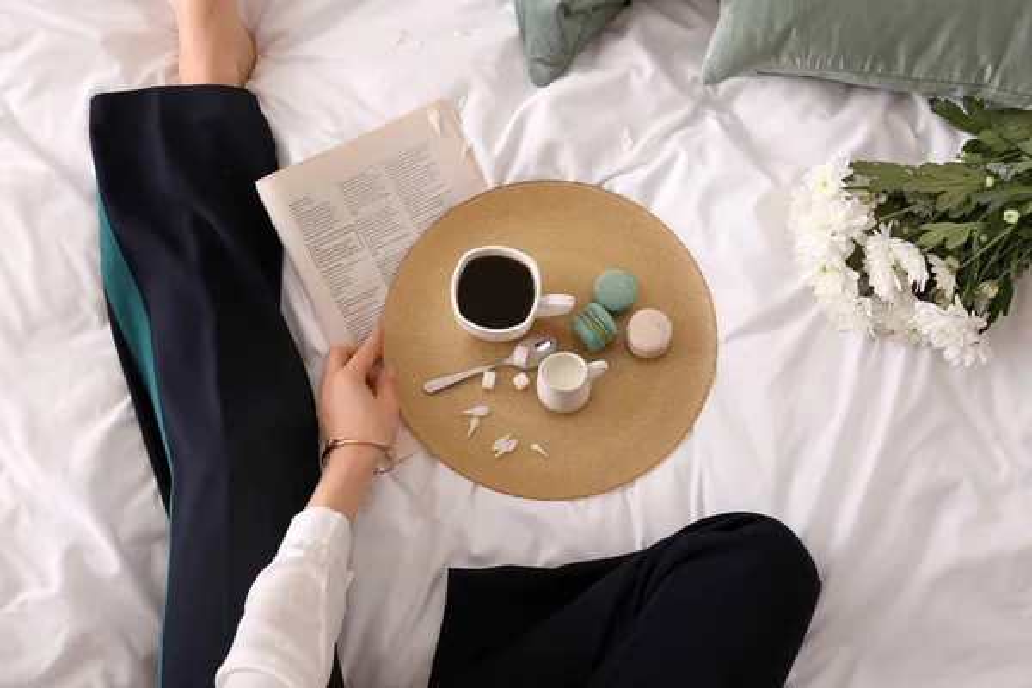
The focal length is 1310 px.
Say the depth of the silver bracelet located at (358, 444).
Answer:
1.298m or so.
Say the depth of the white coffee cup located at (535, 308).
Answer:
1.313m or so.
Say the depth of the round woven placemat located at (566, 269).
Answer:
1.398m or so.
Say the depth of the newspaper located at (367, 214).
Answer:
1.445m or so.
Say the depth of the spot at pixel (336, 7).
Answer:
1.560m or so.
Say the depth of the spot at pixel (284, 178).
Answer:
1.433m or so.
